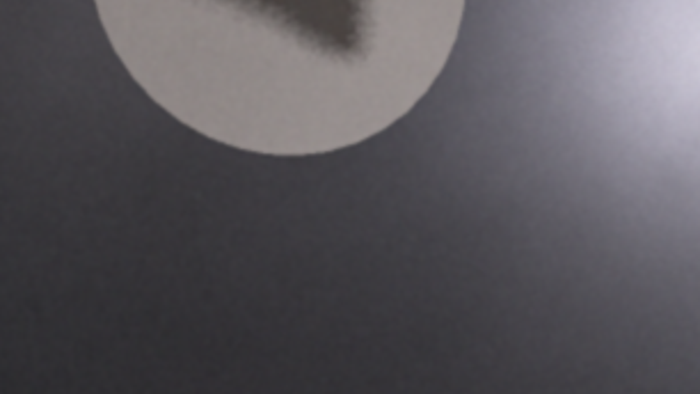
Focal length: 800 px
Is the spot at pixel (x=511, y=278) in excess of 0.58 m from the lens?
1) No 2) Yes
1
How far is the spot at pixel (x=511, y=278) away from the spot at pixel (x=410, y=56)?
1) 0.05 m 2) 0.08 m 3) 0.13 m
2
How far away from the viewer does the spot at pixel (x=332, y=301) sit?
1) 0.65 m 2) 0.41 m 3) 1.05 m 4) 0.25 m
4
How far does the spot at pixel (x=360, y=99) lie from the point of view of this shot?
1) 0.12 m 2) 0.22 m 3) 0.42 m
2
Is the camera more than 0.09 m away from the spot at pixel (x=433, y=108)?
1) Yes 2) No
1
